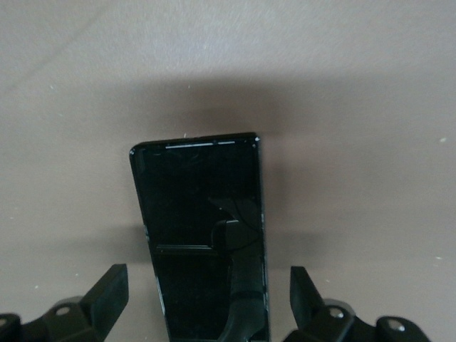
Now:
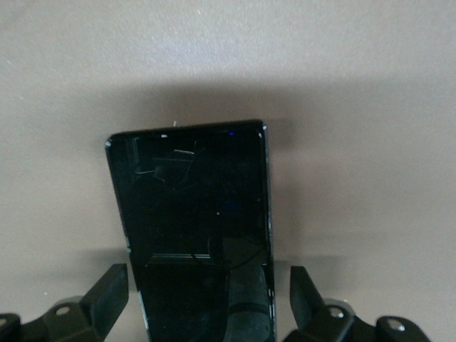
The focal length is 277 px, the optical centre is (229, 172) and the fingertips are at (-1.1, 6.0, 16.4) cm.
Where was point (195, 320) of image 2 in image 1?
[202, 296]
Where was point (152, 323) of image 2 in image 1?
[165, 298]
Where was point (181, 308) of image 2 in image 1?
[190, 286]
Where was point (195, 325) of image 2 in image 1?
[202, 299]
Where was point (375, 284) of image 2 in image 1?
[356, 259]
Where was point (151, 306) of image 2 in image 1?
[165, 283]
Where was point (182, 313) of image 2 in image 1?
[191, 290]
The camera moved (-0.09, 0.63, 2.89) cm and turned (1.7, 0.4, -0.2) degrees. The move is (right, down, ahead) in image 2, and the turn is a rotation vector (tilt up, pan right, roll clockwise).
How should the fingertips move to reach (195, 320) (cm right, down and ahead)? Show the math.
Same point in image 1: (202, 296)
Lens distortion: small
Corrected for the turn = (202, 296) rotated by (-1.7, -0.4, 0.2) degrees = (199, 306)
Disparity in y = 306 − 320 = -14 px
Pixels from centre = 306 − 172 = 134 px
Depth = (focal length × move down − pixels from centre × move ahead) / disparity = (277 × 0.63 − 134 × 2.89) / (-14) = (174.51 − 387.26) / (-14) = -212.75 / (-14) = 15.2 cm
Right of the camera = (x − centre x) × depth / focal length = (195 − 229) × 15.2 / 277 = -1.9 cm
Down from the camera = (y − centre y) × depth / focal length = (320 − 172) × 15.2 / 277 = 8.1 cm
Offset = (right, down, depth) − fingertips = (-1.9, 8.1, 15.2) − (-1.1, 6.0, 16.4) = (-0.8, 2.1, -1.2) cm
Between the fingers? no
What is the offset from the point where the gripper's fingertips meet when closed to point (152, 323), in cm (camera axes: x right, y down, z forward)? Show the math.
Same point in image 1: (165, 298)
Lens distortion: small
Corrected for the turn = (165, 298) rotated by (-1.7, -0.4, 0.2) degrees = (162, 308)
Disparity in y = 308 − 323 = -15 px
Pixels from centre = 308 − 172 = 136 px
Depth = (focal length × move down − pixels from centre × move ahead) / disparity = (277 × 0.63 − 136 × 2.89) / (-15) = (174.51 − 393.04) / (-15) = -218.53 / (-15) = 14.6 cm
Right of the camera = (x − centre x) × depth / focal length = (152 − 229) × 14.6 / 277 = -4.1 cm
Down from the camera = (y − centre y) × depth / focal length = (323 − 172) × 14.6 / 277 = 8.0 cm
Offset = (right, down, depth) − fingertips = (-4.1, 8.0, 14.6) − (-1.1, 6.0, 16.4) = (-3.0, 2.0, -1.8) cm
Between the fingers? maybe
